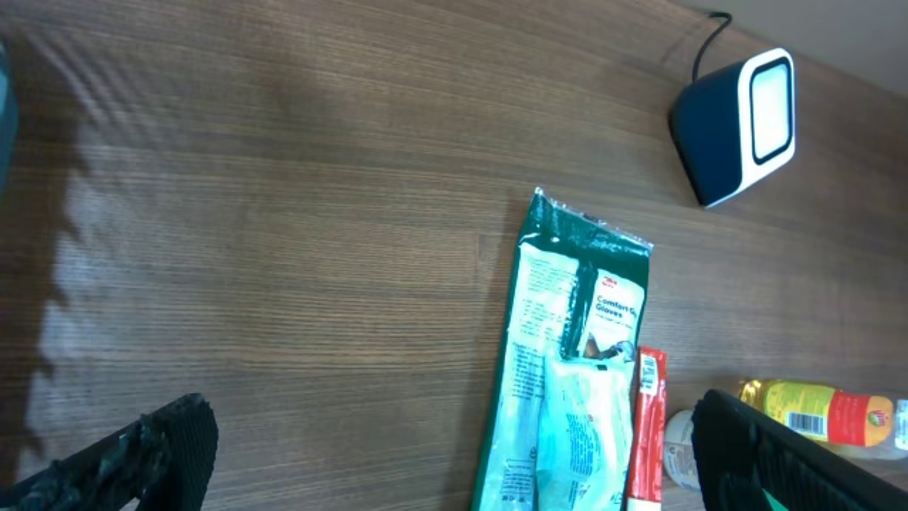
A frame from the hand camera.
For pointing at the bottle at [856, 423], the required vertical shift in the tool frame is down.
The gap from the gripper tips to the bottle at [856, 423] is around 0.424 m.
